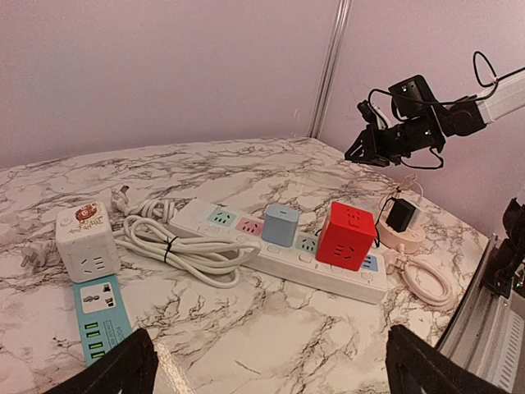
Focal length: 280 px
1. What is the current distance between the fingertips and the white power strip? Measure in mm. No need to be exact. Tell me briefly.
Approximately 241 millimetres.
